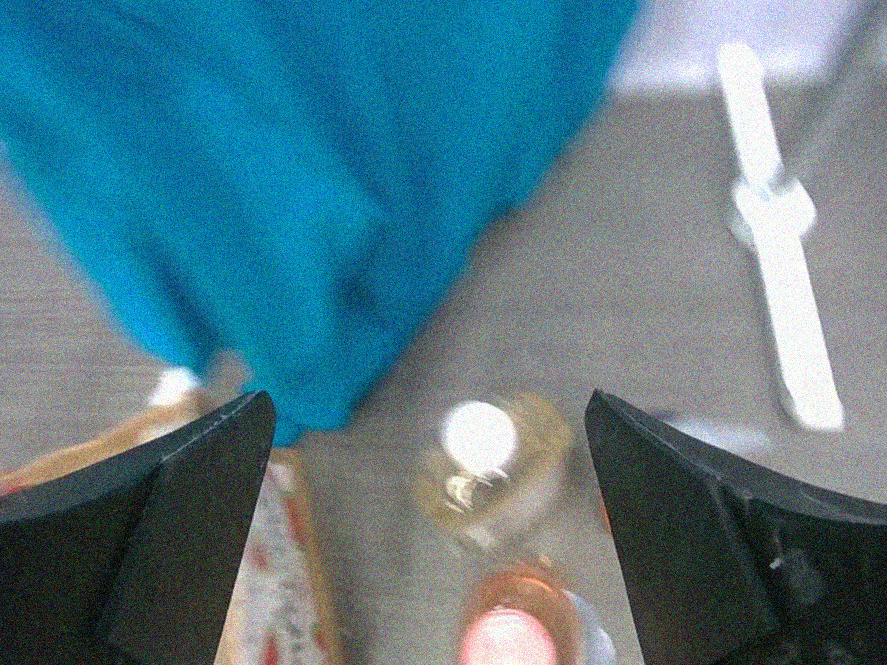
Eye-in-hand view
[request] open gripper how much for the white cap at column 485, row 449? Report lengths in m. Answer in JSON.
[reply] {"estimate_m": 0.034}
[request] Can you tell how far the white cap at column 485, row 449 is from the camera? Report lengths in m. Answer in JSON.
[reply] {"estimate_m": 0.243}
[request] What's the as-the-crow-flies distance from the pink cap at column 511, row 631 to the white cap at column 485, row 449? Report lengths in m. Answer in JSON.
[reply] {"estimate_m": 0.076}
